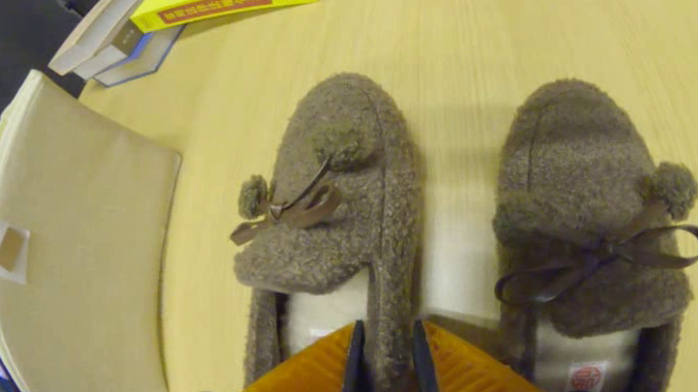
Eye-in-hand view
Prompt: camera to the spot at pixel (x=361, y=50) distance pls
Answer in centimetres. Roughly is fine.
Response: 25 centimetres

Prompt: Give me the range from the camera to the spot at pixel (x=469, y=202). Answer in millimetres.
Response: 186 millimetres

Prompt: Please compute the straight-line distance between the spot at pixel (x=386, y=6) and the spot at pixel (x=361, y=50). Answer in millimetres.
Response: 69 millimetres

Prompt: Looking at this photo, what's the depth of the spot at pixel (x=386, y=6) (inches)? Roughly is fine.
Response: 10 inches

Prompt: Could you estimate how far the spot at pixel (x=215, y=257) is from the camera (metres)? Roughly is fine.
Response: 0.24 metres

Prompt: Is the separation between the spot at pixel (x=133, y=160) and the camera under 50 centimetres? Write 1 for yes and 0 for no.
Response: 1

